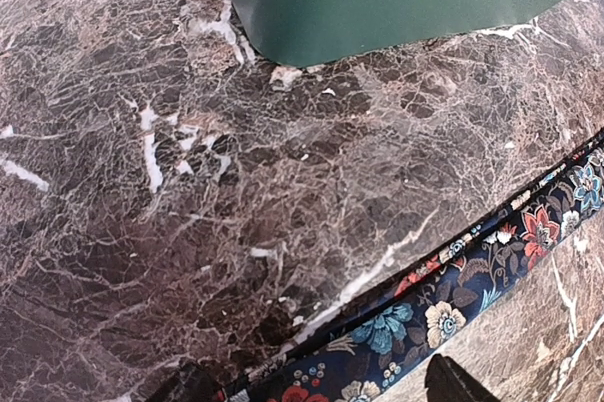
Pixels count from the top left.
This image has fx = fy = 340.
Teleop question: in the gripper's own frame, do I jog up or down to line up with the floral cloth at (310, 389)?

It's down in the gripper's frame.

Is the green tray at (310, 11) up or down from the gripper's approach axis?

Move the gripper up.

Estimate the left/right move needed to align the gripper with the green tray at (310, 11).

It comes to 0.3 centimetres to the left.

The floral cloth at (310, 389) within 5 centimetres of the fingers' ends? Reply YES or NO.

YES.

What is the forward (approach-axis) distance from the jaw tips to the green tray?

Around 5.8 centimetres to go.

